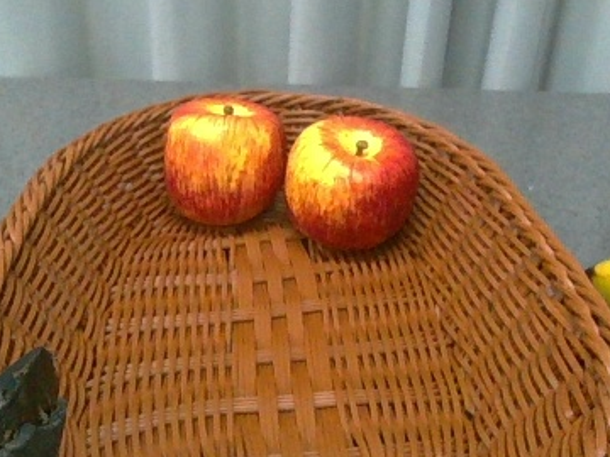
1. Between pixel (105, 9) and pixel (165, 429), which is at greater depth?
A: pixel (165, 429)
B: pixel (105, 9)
B: pixel (105, 9)
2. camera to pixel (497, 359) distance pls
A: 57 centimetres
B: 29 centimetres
B: 29 centimetres
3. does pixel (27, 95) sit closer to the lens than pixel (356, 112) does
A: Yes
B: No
B: No
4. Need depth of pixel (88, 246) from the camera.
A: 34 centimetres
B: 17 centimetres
A: 34 centimetres
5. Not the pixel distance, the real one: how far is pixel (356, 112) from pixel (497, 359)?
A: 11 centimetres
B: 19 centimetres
B: 19 centimetres
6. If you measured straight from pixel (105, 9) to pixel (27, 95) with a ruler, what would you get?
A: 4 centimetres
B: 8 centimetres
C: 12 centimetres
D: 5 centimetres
C: 12 centimetres
